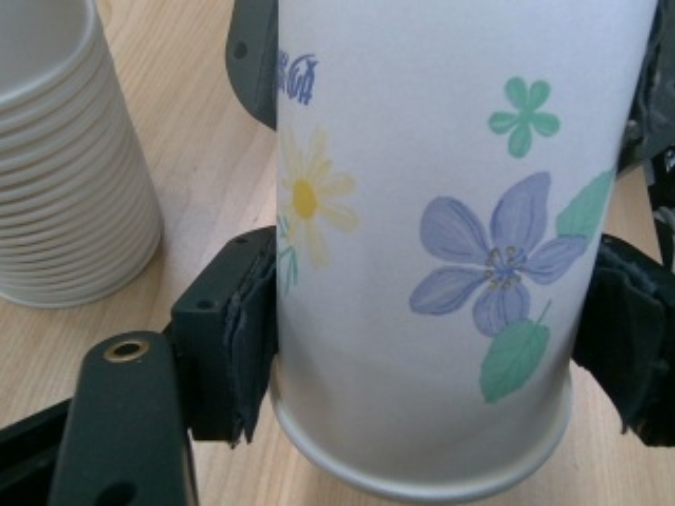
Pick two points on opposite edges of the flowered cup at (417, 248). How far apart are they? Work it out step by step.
Physical span ≈ 5.2 cm
Edge pixels: (278, 245), (596, 252)
Span in pixels = √((596 − 278)² + (252 − 245)²) = 318 px
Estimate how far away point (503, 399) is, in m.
0.08
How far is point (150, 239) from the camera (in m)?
0.19
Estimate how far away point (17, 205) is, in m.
0.13
